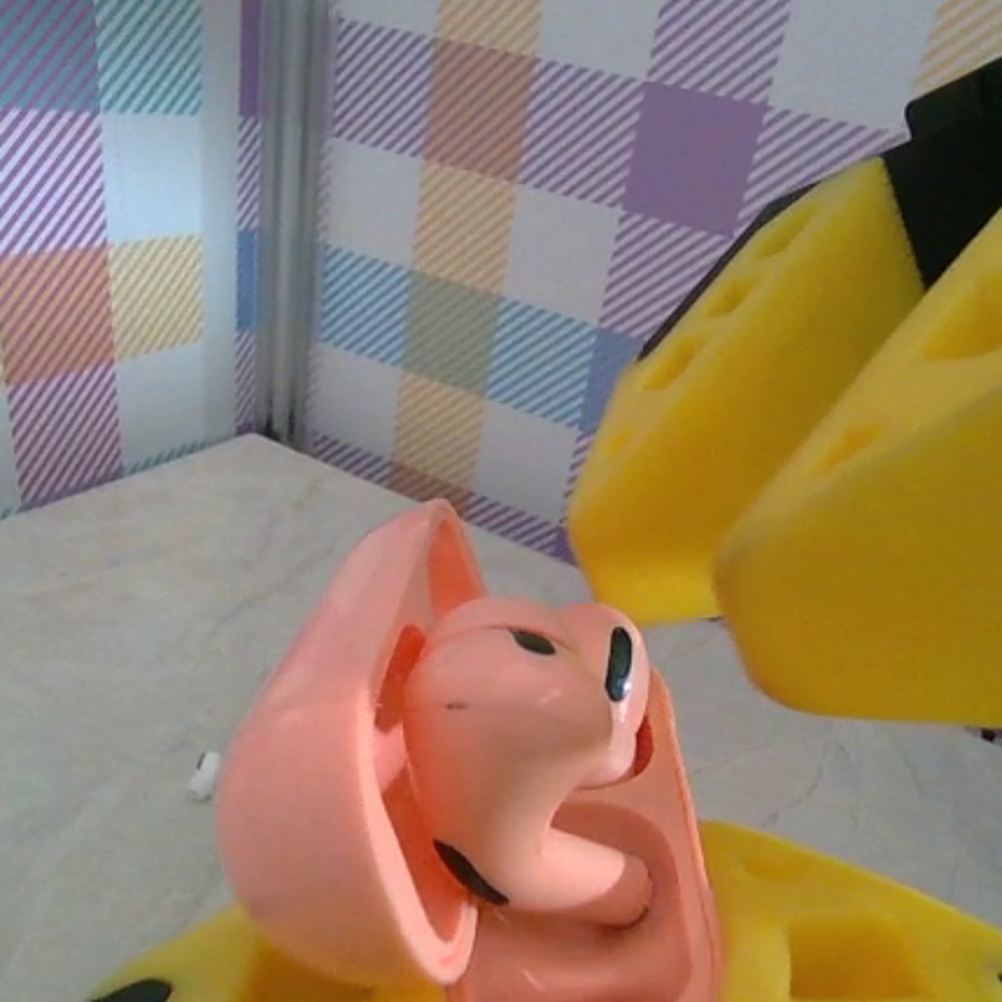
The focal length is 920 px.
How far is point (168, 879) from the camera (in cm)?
39.4
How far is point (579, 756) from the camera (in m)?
0.063
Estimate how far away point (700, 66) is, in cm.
61.6
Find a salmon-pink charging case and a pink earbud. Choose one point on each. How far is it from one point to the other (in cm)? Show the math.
Salmon-pink charging case: at (558, 1000), depth ≈ 7.0 cm
Pink earbud: at (527, 693), depth ≈ 6.3 cm
Gap across the image ≈ 2.5 cm
Depth gap = 7.0 - 6.3 = 0.7 cm
Total distance = sqrt(gap across the image^2 + depth gap^2) = sqrt(2.5^2 + 0.7^2) = 2.6 cm
